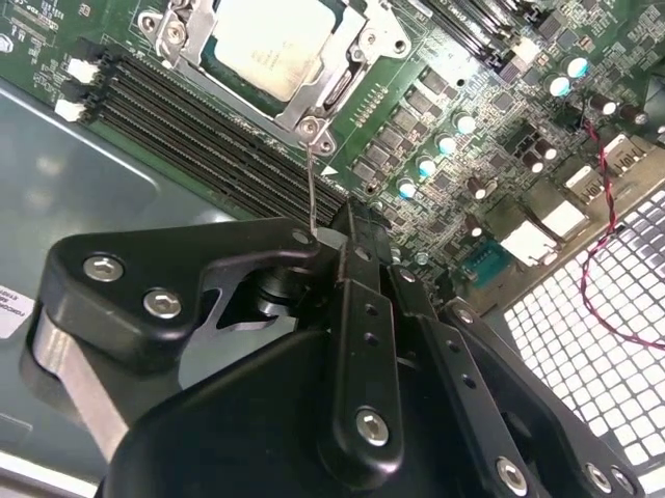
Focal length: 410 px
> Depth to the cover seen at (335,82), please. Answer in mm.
The cover seen at (335,82) sits about 181 mm away.
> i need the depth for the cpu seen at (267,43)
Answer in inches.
The depth is 6.8 in.
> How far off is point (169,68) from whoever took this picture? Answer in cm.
About 18.4 cm from the camera.
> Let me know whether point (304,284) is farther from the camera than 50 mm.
Yep.
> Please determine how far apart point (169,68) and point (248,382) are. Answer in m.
Around 0.166 m, point to point.
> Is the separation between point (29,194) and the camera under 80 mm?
Nope.
